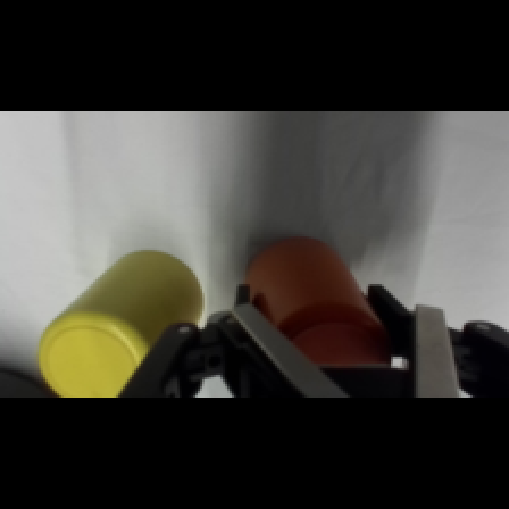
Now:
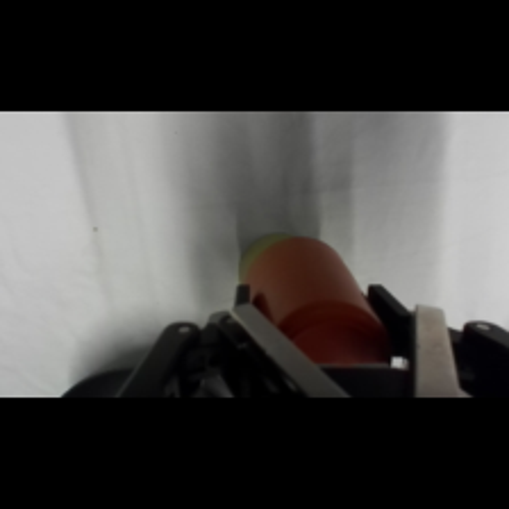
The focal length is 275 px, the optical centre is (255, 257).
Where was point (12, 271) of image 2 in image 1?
out of view
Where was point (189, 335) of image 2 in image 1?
on the gripper
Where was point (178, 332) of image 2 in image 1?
on the gripper
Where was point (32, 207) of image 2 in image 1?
out of view
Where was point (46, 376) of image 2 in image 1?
out of view
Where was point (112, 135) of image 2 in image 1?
out of view
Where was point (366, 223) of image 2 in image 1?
hidden
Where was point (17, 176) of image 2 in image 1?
out of view
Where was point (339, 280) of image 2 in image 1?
on the gripper
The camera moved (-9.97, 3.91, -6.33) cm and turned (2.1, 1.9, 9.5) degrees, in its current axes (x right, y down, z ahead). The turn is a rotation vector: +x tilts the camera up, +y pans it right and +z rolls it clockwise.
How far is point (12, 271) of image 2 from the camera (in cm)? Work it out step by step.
In image 1: out of view, so can't triangulate
Estimated depth ≈ 25.7 cm
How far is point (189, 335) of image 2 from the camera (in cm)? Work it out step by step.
In image 1: it moves with the camera, so can't triangulate
Estimated depth ≈ 10.2 cm
